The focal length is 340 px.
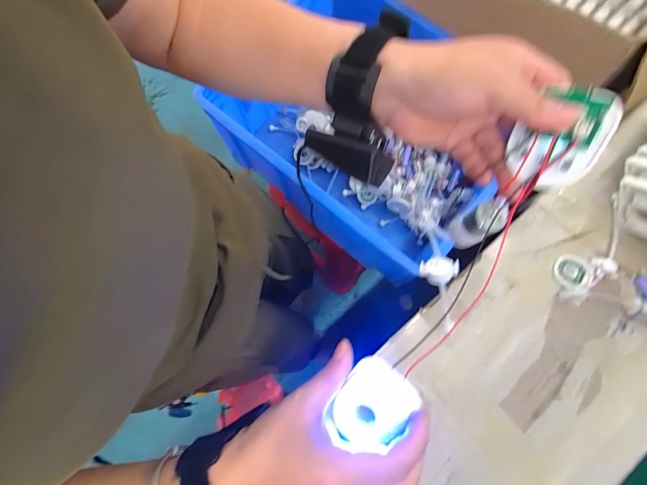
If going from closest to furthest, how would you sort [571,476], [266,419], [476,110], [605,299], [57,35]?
[57,35]
[476,110]
[266,419]
[571,476]
[605,299]

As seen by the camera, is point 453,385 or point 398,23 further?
point 453,385

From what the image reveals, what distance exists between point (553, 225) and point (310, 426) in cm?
52.8

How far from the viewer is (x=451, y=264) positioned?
394 millimetres

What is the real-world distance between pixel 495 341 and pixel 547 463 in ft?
0.559

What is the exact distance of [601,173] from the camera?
0.578m

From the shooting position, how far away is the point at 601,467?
0.471 meters

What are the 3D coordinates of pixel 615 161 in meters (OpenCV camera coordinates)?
(0.490, -0.136, 0.572)

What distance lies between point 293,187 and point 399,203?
253 millimetres

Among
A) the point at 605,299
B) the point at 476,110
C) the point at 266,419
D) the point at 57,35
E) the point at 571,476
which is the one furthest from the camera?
the point at 605,299

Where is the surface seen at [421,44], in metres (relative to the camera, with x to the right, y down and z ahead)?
(0.059, -0.118, 0.204)

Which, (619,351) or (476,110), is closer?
(476,110)

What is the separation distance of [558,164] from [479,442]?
0.457 meters

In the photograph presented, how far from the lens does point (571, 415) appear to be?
0.496 meters

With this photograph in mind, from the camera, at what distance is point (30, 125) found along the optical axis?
0.454 ft

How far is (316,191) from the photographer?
0.587 meters

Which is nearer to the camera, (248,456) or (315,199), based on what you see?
(248,456)

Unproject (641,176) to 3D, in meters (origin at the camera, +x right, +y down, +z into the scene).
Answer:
(0.472, -0.098, 0.507)

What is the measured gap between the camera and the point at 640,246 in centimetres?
53.6

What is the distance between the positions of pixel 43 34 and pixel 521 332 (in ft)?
2.000

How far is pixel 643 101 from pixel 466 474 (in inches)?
27.12

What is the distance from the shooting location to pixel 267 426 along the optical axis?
223 mm

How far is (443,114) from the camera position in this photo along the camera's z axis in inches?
8.38
